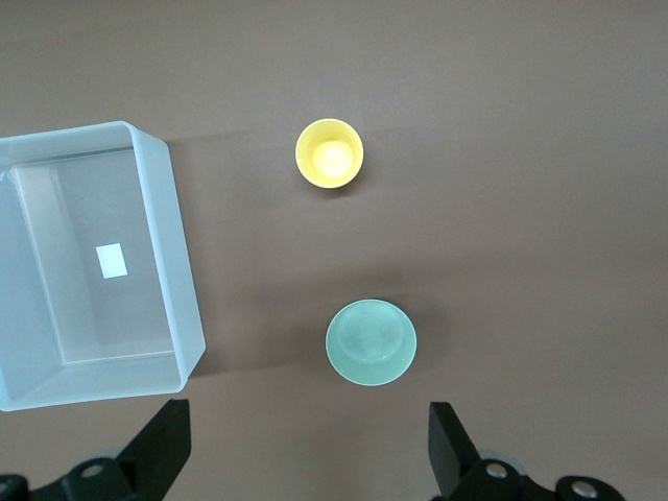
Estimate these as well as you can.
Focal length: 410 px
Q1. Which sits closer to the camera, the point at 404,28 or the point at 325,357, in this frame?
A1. the point at 404,28

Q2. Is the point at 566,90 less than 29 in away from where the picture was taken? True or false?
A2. true

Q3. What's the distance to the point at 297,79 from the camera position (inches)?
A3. 20.4 in

